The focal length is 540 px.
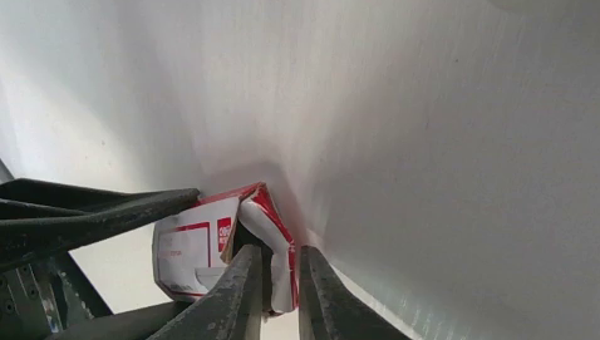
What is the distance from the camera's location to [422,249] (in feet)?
0.401

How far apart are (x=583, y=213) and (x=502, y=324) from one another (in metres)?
0.032

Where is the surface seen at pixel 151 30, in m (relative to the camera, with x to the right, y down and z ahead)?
(-0.053, -0.049, 0.192)

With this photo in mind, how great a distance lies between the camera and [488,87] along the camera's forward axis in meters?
0.098

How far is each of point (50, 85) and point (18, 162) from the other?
0.180 meters

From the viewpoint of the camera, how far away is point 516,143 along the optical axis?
0.319ft

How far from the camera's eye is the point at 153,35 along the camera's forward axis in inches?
7.58

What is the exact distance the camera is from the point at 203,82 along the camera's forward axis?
175 millimetres

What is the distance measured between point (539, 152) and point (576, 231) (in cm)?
1.5

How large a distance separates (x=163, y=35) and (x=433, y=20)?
0.112 m

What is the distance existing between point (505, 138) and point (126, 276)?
0.261m

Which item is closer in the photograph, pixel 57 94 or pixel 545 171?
pixel 545 171

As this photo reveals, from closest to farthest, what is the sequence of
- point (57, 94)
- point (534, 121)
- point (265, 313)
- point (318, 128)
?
point (534, 121) < point (318, 128) < point (265, 313) < point (57, 94)

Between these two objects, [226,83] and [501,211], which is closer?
[501,211]

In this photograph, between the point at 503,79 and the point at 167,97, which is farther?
the point at 167,97

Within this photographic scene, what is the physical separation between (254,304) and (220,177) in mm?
76

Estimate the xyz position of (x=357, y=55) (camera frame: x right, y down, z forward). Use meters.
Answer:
(0.012, -0.025, 0.121)

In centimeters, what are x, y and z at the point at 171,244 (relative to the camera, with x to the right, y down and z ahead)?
(-4.6, 2.7, 19.1)

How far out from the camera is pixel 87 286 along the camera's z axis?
405 mm

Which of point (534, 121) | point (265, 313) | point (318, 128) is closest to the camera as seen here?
point (534, 121)

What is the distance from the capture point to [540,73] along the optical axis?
90mm

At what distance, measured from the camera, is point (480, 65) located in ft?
0.323

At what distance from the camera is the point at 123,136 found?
0.246 metres
